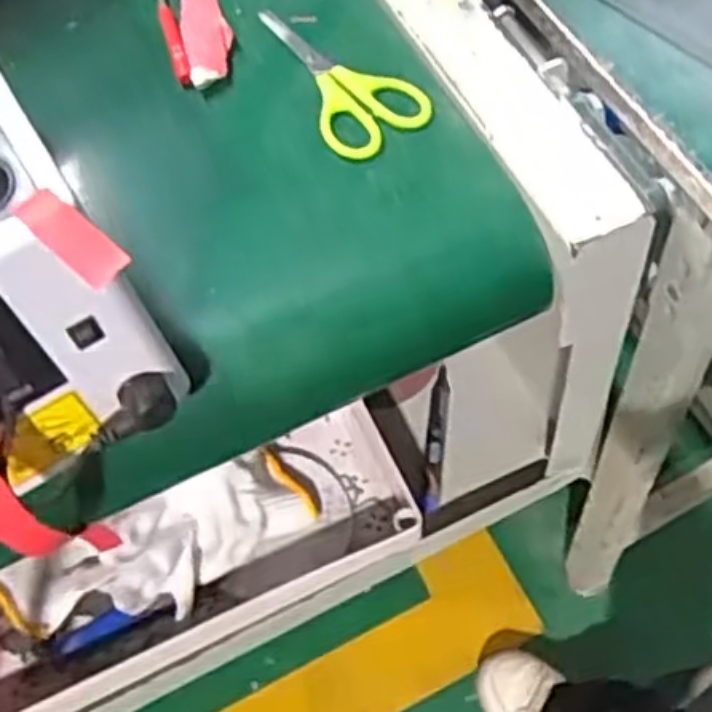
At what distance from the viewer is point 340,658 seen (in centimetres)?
110.7

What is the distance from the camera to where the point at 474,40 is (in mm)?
538

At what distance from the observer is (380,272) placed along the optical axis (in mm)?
487

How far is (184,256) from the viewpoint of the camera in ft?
1.60

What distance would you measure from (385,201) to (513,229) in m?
0.07

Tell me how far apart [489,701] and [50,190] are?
2.809 ft

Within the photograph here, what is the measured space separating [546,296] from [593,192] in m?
0.07

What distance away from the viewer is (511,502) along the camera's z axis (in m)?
0.74

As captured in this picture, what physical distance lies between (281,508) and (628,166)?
1.257 ft

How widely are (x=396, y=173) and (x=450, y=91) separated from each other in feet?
0.21

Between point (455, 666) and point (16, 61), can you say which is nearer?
point (16, 61)

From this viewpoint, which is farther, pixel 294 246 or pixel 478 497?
pixel 478 497

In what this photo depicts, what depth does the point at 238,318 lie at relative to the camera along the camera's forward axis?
0.47m

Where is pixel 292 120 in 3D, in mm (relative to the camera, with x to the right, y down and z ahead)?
(-34, -128, 526)

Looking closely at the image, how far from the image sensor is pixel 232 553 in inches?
28.18

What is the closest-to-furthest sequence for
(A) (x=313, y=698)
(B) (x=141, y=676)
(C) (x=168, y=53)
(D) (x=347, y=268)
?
(D) (x=347, y=268)
(C) (x=168, y=53)
(B) (x=141, y=676)
(A) (x=313, y=698)

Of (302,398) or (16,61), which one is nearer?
(302,398)

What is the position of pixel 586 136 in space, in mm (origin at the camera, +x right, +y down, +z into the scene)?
(121, -115, 496)

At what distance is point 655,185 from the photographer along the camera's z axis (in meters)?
0.48

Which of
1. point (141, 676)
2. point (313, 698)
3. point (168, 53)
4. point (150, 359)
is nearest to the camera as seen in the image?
point (150, 359)

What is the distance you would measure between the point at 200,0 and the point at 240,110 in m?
0.09

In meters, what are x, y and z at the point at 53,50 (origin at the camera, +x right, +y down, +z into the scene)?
(-0.177, -0.180, 0.579)

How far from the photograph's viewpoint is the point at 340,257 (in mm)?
487
